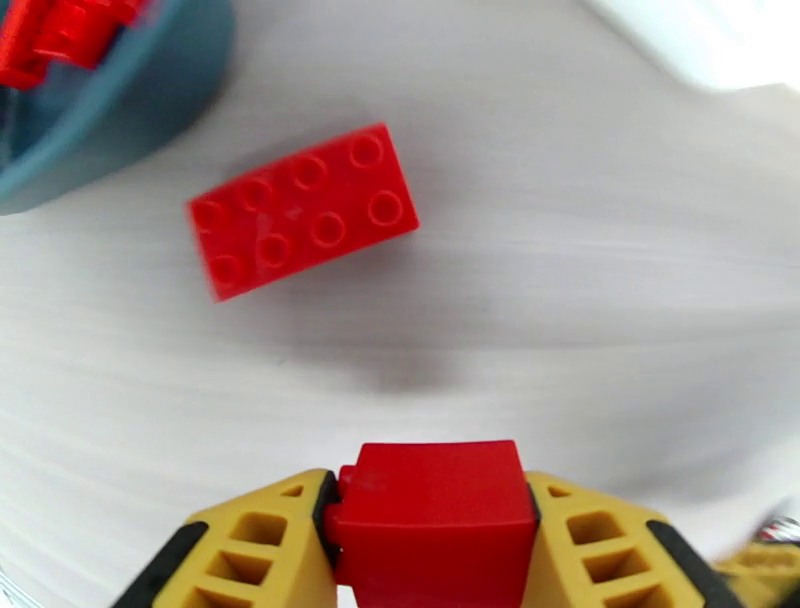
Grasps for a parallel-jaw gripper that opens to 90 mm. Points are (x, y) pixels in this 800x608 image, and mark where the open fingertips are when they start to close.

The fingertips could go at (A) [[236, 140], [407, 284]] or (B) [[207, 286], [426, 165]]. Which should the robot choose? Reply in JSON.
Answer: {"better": "B", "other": "blocked"}

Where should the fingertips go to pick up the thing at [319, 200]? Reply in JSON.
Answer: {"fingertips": [[279, 349], [340, 82]]}

